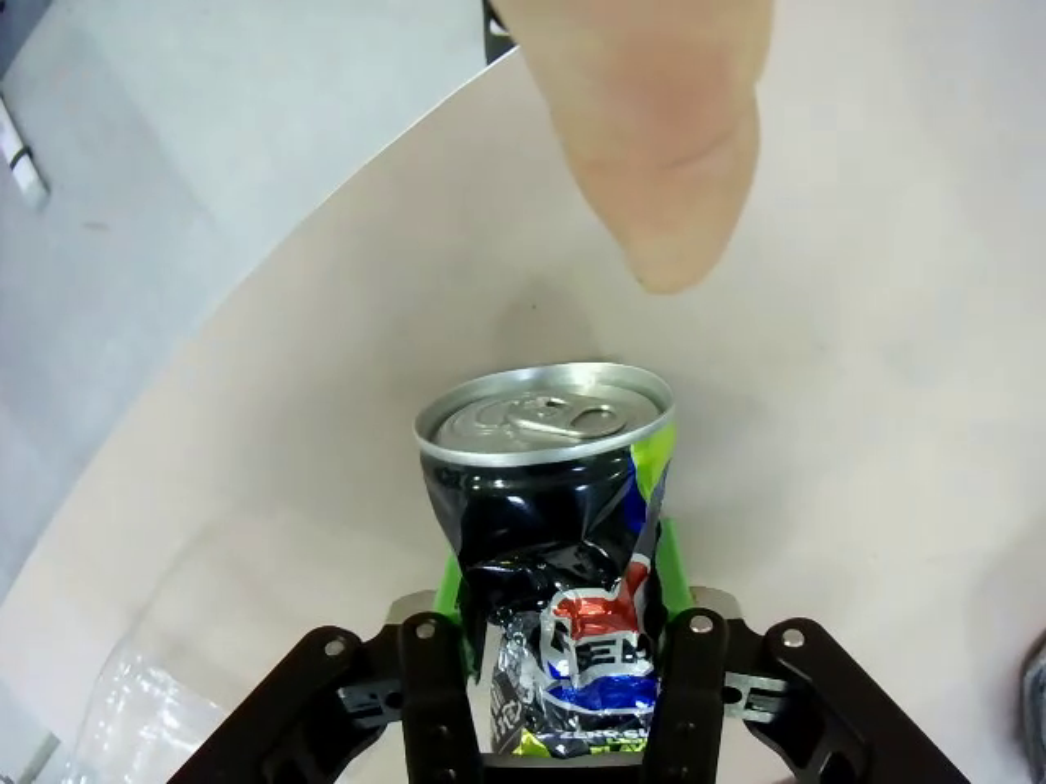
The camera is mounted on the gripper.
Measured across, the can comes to 0.05 metres.
